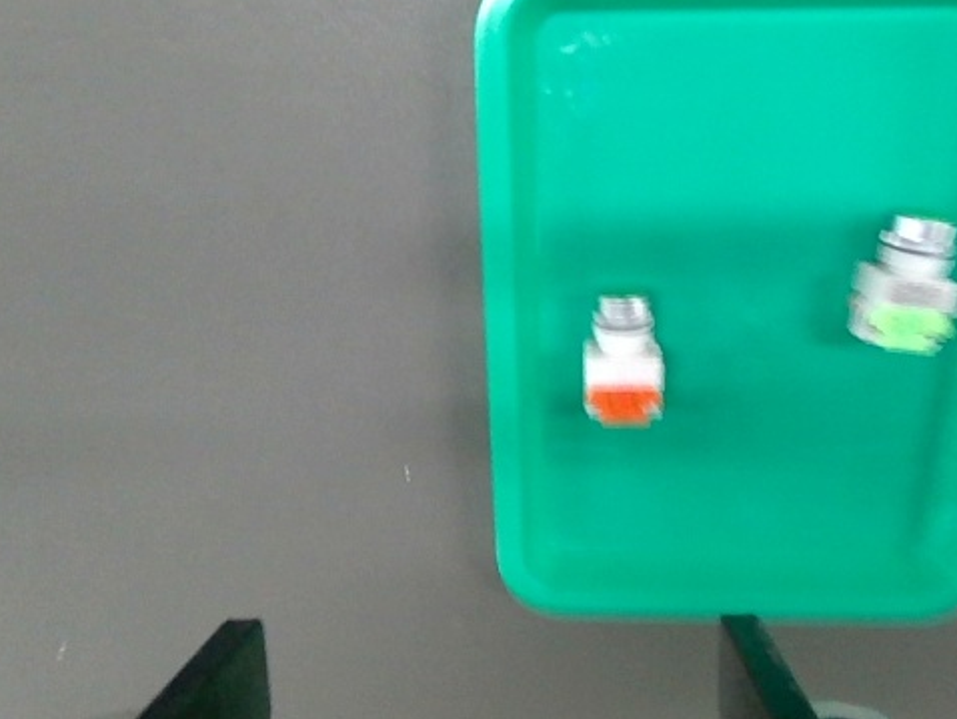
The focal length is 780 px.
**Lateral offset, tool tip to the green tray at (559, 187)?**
Right: 17 millimetres.

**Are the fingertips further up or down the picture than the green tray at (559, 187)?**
Down.

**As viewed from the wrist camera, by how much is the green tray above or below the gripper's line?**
Up: 133 millimetres.

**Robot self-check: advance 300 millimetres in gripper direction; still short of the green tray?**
No.

